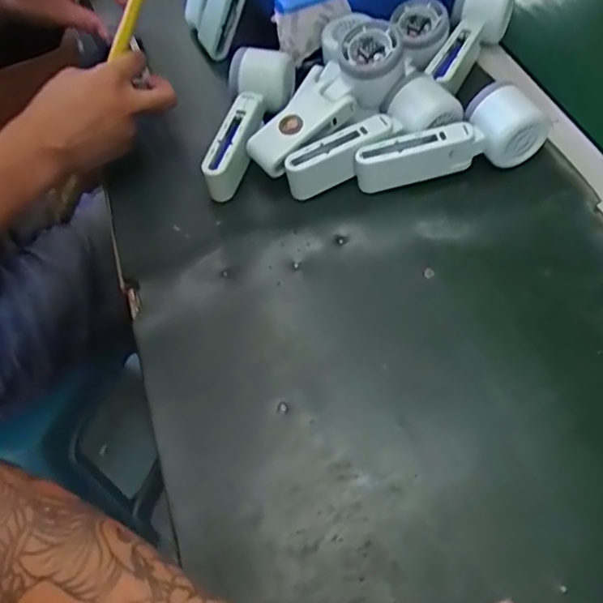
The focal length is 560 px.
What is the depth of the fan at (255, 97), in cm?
53.1
